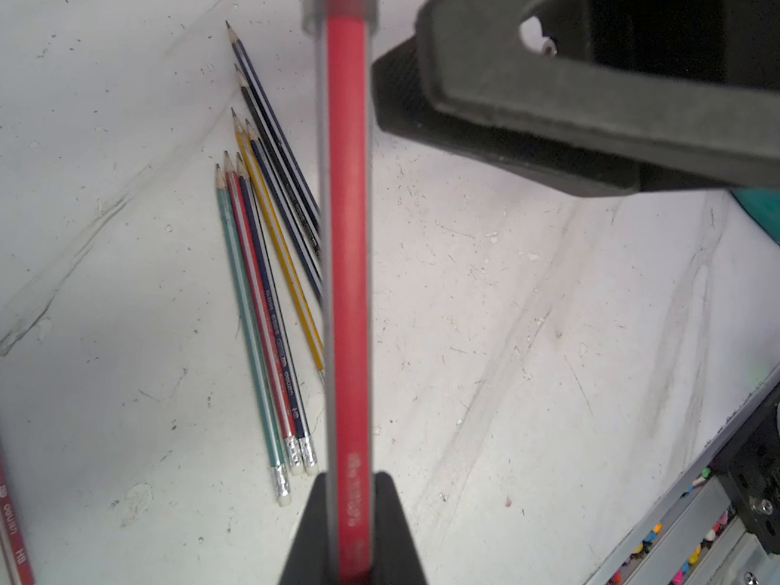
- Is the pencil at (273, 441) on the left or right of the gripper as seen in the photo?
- left
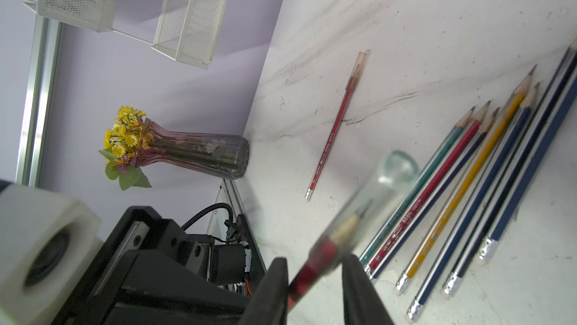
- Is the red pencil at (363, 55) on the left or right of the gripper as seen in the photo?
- right
